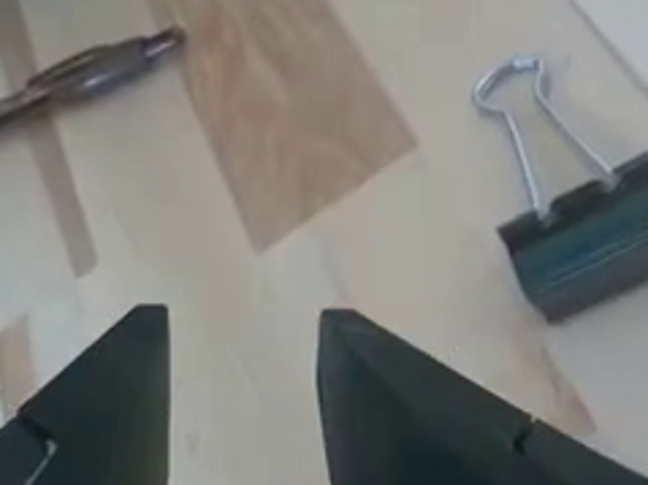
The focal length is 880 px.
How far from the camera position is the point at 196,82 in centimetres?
24.3

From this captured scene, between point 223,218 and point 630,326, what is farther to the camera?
point 223,218

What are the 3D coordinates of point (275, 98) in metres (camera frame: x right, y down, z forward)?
(-0.013, -0.037, 0.228)

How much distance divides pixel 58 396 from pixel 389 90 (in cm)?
15.1

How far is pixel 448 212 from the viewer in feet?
0.648

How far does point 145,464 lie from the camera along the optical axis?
77 mm

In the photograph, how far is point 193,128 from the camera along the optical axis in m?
0.238

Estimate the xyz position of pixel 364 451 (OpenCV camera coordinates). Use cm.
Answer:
(0.4, 2.1, 9.1)

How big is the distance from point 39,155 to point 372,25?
112 mm

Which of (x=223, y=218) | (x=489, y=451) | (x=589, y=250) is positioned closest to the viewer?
(x=489, y=451)

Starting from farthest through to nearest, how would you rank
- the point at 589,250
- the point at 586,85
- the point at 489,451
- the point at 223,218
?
the point at 223,218
the point at 586,85
the point at 589,250
the point at 489,451

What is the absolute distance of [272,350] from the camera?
0.206 metres

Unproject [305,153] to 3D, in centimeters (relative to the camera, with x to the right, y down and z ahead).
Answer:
(-0.5, -2.2, 21.9)

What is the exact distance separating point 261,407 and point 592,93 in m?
0.097

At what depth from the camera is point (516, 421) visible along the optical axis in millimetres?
80

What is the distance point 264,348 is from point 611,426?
74 mm

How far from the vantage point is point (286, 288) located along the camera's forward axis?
0.210 meters

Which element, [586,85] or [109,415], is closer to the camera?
[109,415]

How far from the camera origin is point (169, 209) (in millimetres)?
233

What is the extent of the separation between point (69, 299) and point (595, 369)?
136mm

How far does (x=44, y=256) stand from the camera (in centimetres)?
24.9
